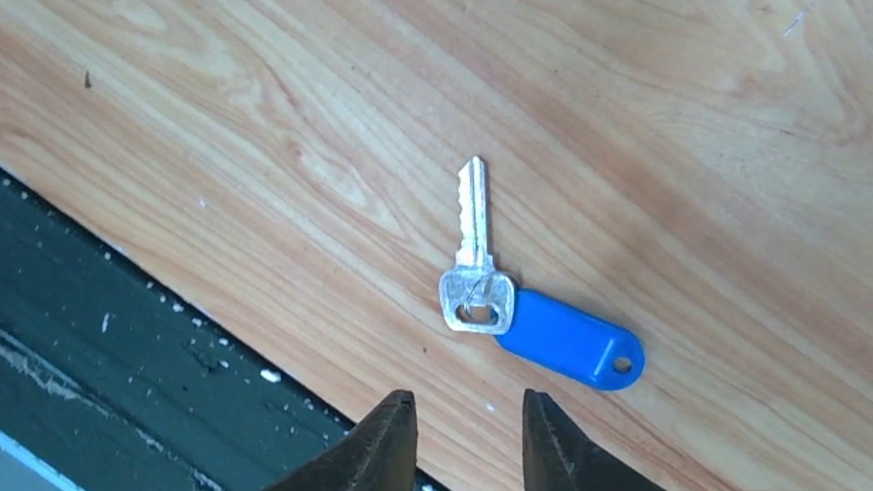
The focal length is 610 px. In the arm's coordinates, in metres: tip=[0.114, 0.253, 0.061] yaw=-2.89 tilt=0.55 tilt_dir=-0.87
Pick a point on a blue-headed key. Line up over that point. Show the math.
Blue-headed key: pixel (569, 341)
Going straight down, the gripper lands at: (488, 336)
Gap right in the picture ≈ 0.025 m
Gap up in the picture ≈ 0.001 m
Picture right, in the arm's axes = (cos(yaw), sin(yaw)) = (cos(-2.89), sin(-2.89)) = (-0.969, -0.249)
Picture up, in the arm's axes = (-sin(yaw), cos(yaw)) = (0.249, -0.969)
Move = gap right × picture right + gap up × picture up = 0.025 × (-0.969, -0.249) + 0.001 × (0.249, -0.969) = (-0.024, -0.007) m
New position = tip + move = (0.114, 0.253) + (-0.024, -0.007) = (0.090, 0.246) m
Length of the move = √((-0.024)² + (-0.007)²) = 0.025 m
Already lined up (within 0.02 m)? 0.025 ≥ 0.02, so no
